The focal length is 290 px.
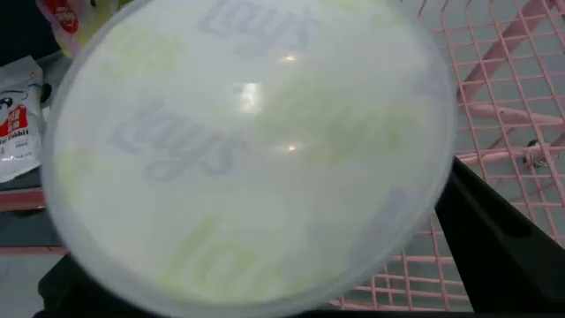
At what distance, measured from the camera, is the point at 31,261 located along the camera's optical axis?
1.065 m

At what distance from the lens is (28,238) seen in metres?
1.014

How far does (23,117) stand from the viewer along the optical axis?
1.667 feet

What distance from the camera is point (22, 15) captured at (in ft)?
1.743

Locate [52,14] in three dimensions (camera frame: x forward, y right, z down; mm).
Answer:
(332, -262, -168)

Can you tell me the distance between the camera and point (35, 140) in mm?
504

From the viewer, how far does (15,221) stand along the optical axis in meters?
1.054

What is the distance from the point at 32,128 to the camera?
50.6cm

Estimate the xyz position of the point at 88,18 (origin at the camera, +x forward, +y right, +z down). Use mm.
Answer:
(316, -210, -156)

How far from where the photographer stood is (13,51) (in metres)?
0.613

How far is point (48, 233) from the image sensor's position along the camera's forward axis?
3.261ft

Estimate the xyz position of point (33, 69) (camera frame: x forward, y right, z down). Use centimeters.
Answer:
(53.8, -45.9, -17.1)
